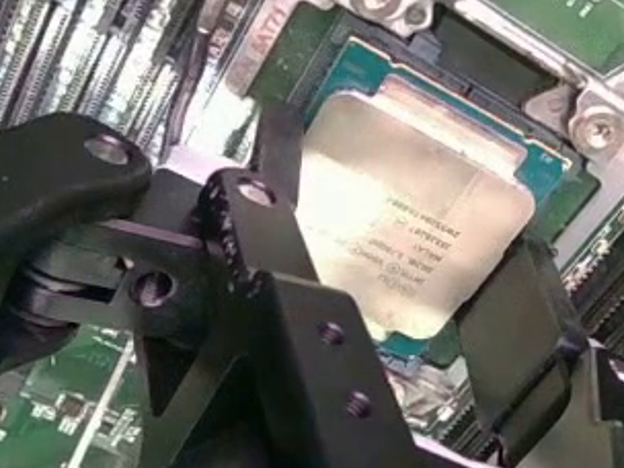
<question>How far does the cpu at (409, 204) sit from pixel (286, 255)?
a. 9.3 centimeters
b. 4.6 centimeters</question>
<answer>b. 4.6 centimeters</answer>
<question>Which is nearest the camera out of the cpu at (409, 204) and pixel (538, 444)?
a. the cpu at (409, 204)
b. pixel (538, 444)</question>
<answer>b. pixel (538, 444)</answer>
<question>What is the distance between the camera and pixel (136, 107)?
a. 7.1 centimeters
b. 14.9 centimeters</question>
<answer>b. 14.9 centimeters</answer>
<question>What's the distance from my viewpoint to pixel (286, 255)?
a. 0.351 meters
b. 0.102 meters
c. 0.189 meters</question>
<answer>b. 0.102 meters</answer>
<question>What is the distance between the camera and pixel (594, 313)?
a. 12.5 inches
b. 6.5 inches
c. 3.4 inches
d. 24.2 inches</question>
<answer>b. 6.5 inches</answer>
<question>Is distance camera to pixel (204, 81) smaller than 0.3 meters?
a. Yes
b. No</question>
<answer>a. Yes</answer>
